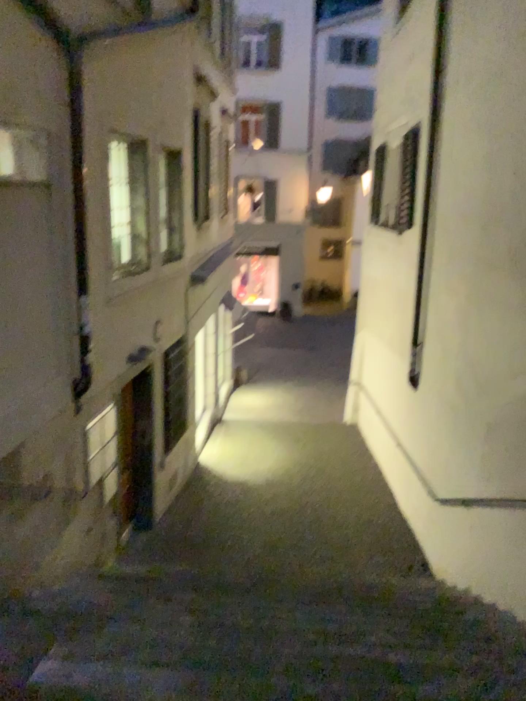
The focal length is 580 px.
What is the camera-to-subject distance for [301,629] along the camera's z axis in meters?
3.06

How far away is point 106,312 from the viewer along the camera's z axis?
16.2ft

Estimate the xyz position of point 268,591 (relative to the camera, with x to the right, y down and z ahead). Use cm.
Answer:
(5, 180, 421)

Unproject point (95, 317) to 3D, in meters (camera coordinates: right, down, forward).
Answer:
(-1.36, -0.21, 4.77)

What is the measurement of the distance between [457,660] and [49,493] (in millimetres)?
3034

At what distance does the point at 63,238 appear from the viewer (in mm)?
4391

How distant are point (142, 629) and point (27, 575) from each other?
155 cm

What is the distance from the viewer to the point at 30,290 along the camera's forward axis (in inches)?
155

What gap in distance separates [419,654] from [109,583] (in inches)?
96.0

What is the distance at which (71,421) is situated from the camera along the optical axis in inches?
183

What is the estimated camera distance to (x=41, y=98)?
3.88 metres

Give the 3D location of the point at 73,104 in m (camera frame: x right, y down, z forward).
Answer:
(-1.38, -1.75, 4.27)

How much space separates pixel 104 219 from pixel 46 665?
3337 millimetres

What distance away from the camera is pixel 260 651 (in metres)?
2.60

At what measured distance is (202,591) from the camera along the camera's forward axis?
4090mm

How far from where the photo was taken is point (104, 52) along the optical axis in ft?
14.7
